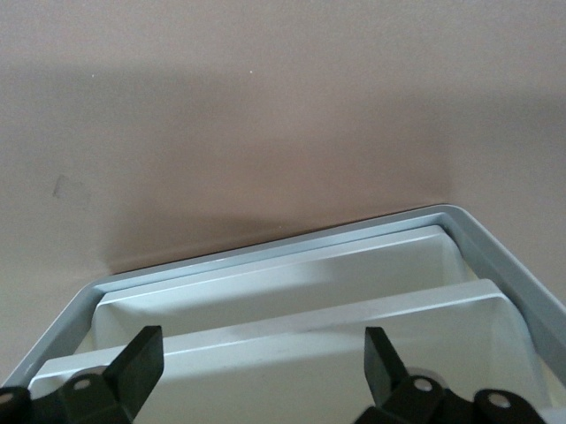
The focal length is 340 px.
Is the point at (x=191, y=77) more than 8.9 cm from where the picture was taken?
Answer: Yes
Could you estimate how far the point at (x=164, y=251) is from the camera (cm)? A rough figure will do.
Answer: 26 cm
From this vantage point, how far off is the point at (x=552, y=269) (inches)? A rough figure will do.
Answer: 10 in
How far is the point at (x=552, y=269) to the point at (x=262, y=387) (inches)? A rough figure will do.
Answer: 9 in
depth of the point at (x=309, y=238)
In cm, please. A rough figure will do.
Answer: 24 cm
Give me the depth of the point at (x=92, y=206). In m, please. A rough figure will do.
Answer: 0.24 m
